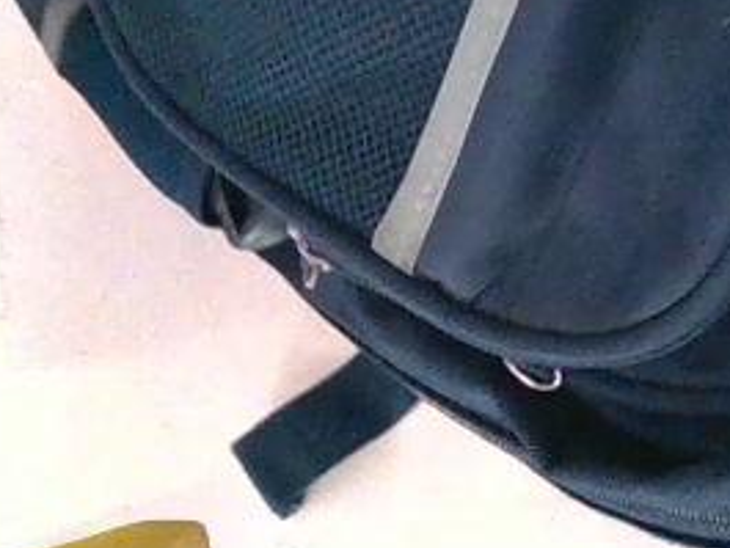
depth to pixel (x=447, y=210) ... 178 mm
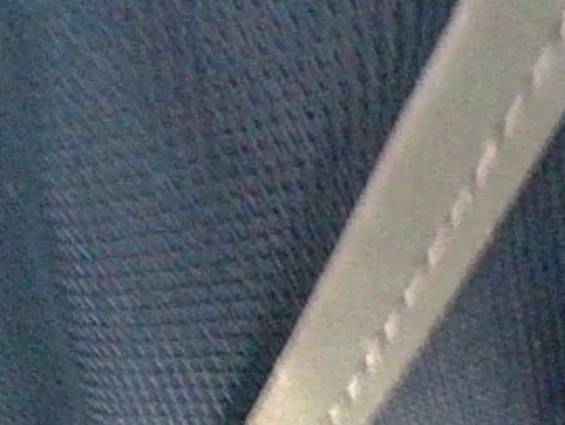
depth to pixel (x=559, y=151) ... 69 mm
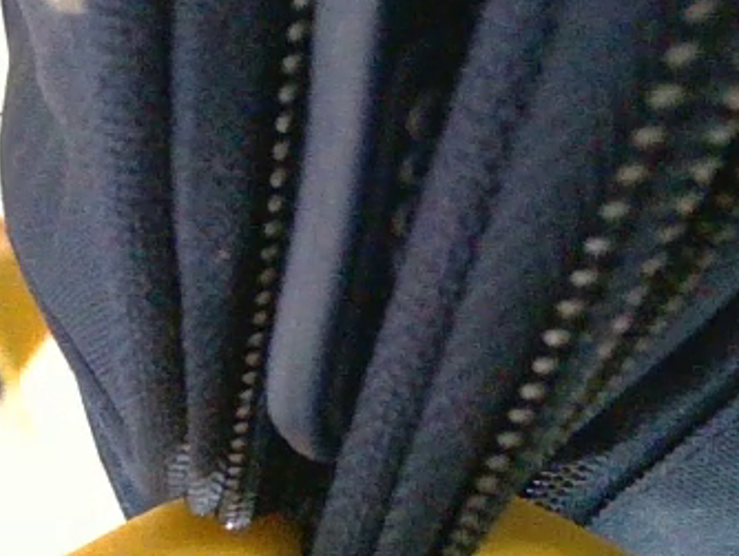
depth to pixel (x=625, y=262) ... 52 mm
